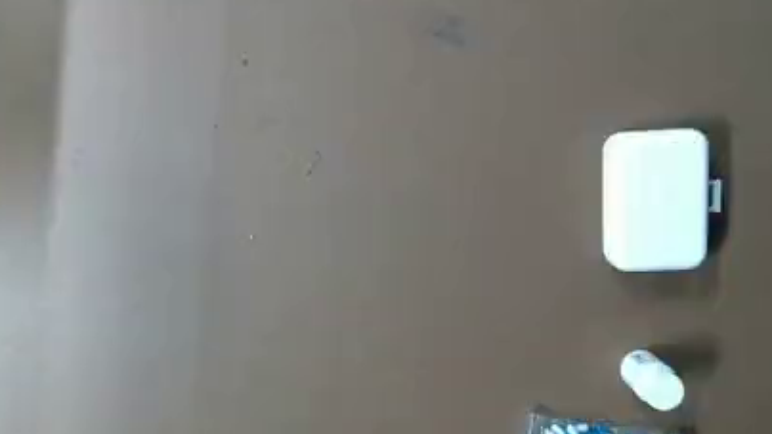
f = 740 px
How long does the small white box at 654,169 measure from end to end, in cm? 10.7
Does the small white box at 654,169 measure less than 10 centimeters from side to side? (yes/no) yes
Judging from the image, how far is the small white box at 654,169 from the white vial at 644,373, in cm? 16.1
